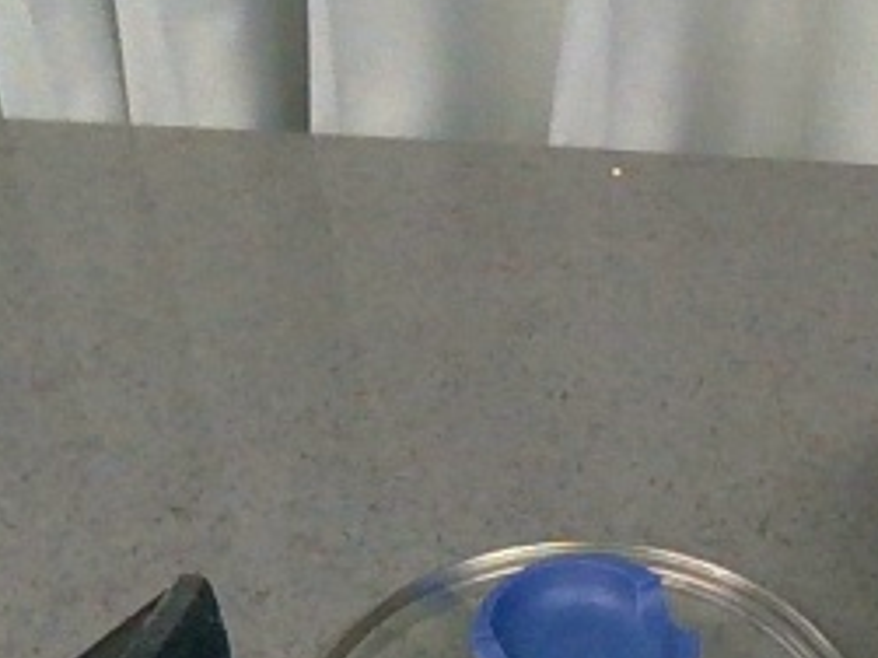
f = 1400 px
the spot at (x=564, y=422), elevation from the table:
0.0 inches
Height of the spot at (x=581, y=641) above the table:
1.8 inches
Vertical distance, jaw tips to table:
9.4 inches
